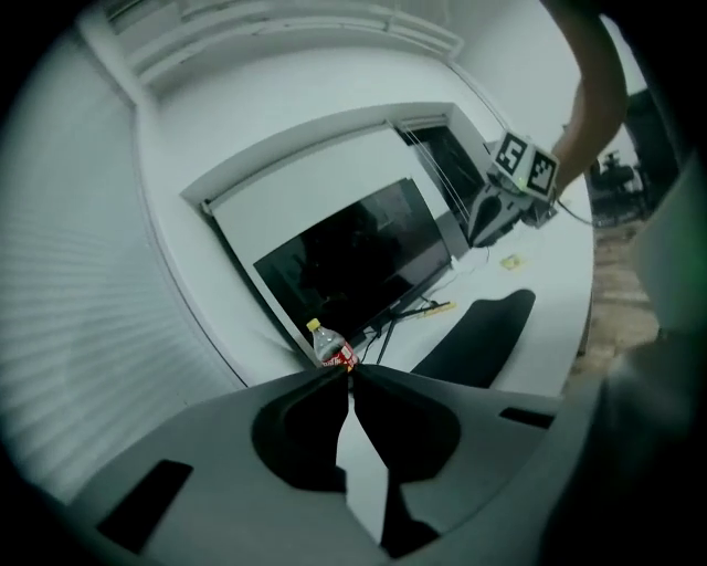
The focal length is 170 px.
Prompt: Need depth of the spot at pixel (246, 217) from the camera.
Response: Close to 0.73m.

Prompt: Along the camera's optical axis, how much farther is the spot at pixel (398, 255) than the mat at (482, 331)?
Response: I'd say 0.20m.

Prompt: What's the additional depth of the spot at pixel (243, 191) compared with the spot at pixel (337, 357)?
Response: Depth difference is 0.35m.

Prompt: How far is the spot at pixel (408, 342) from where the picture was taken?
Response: It's about 0.52m away.

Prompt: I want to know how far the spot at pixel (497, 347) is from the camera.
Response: About 0.28m.

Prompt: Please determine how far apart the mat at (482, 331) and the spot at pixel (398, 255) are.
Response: Around 0.34m.

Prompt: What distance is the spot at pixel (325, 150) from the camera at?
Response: 0.81m, roughly.

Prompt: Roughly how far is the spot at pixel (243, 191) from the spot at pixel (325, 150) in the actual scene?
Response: I'd say 0.51m.

